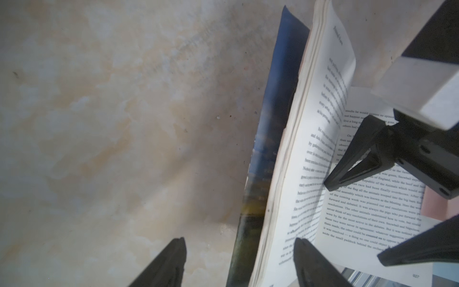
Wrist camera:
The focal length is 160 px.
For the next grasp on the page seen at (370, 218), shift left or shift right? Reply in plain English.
Right, I think.
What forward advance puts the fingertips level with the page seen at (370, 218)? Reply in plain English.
Close to 7.6 centimeters.
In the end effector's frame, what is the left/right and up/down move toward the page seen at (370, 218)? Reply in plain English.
The gripper should go 17.1 centimeters right and 7.6 centimeters down.
